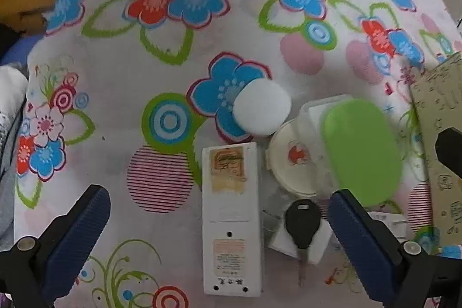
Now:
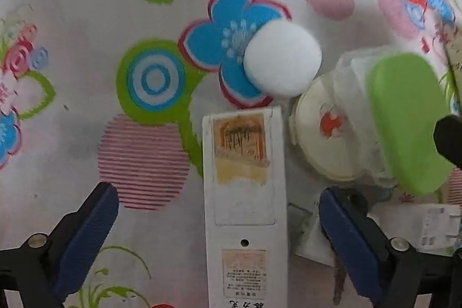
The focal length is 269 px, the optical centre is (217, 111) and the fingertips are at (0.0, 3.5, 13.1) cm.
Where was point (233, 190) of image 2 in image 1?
[221, 198]
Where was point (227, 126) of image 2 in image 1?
[219, 155]
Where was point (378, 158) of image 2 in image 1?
[329, 179]
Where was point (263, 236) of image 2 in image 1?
[241, 229]
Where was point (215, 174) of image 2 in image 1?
[210, 187]
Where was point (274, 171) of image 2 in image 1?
[249, 185]
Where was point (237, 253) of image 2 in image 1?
[224, 242]
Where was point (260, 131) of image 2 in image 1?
[240, 158]
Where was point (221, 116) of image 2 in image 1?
[215, 148]
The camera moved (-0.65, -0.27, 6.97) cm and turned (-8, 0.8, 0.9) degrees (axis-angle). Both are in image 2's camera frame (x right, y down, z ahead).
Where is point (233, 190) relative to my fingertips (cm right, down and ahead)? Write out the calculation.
In image 1: (221, 198)
Lens distortion: small
With the camera's turn undone = (221, 198) rotated by (8, -0.8, -0.9) degrees = (218, 158)
Shift in y = 158 - 190 = -32 px
Pixels from centre = 158 - 111 = 47 px
Depth = (focal length * move down - pixels from centre * move ahead) / shift = (269 * (-0.27) - 47 * 6.97) / (-32) = (-72.63 - 327.59) / (-32) = -400.22 / (-32) = 12.5 cm
Right of the camera = (x - centre x) * depth / focal length = (233 - 217) * 12.5 / 269 = 0.7 cm
Down from the camera = (y - centre y) * depth / focal length = (190 - 111) * 12.5 / 269 = 3.7 cm
From the fingertips = (right, down, depth) - fingertips = (0.7, 3.7, 12.5) - (0.0, 3.5, 13.1) = (0.7, 0.2, -0.6) cm
Would closing now pinch that exact spot? yes
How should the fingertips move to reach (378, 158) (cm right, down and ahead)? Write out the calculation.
In image 1: (329, 179)
Lens distortion: too large to triangulate
Estimated depth: about 13.6 cm
Right of the camera: about 9.5 cm
Down from the camera: about 2.8 cm
From the fingertips = (right, down, depth) - fingertips = (9.5, 2.8, 13.6) - (0.0, 3.5, 13.1) = (9.5, -0.7, 0.5) cm
Would closing now pinch that exact spot? no
